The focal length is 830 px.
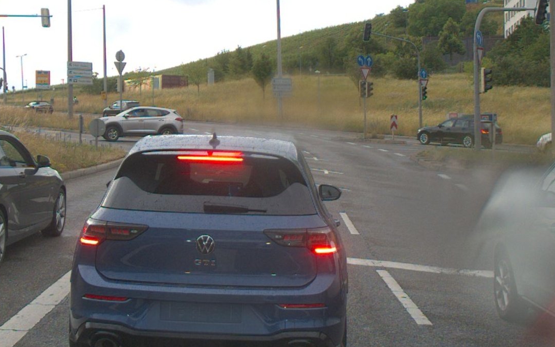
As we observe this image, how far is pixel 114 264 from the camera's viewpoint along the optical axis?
4.71 meters

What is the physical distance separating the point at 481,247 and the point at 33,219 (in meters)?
6.03

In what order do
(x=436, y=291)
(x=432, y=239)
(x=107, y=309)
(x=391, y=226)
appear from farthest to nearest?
(x=391, y=226) → (x=432, y=239) → (x=436, y=291) → (x=107, y=309)

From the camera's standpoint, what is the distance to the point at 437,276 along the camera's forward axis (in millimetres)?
9168

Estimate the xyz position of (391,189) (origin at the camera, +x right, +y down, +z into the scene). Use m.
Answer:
(2.77, 0.37, 20.41)

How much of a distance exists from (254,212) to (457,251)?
6923 millimetres

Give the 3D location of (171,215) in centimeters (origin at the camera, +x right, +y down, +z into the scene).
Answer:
(-61, 23, 474)

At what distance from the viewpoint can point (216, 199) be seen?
480cm

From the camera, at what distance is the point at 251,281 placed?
4.72 m

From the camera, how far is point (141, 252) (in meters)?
4.72

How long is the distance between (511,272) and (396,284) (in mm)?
1518

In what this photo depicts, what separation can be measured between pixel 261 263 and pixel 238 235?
20 centimetres

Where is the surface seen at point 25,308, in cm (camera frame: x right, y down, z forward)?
(-206, 106, 671)

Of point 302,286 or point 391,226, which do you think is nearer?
point 302,286

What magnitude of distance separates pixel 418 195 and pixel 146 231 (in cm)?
1526

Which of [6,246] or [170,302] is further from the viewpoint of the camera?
[6,246]

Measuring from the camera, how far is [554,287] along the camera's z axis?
6.22m

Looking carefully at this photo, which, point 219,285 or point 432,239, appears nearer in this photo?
point 219,285

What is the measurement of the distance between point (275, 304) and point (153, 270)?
72 centimetres

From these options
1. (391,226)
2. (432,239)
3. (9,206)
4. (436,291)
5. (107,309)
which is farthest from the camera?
(391,226)

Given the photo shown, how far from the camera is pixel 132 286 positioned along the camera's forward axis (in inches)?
184

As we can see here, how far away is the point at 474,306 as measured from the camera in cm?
763

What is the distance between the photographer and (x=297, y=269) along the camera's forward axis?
476cm
